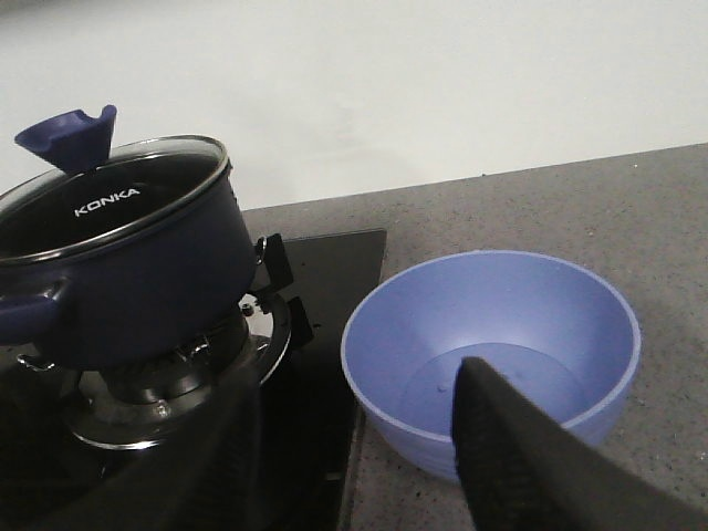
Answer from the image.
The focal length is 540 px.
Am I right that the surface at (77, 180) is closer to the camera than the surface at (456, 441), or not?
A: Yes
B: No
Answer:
B
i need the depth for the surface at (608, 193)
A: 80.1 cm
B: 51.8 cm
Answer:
B
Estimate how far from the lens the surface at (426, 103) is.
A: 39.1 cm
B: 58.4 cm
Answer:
B
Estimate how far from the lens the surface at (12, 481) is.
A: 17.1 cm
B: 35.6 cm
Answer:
B
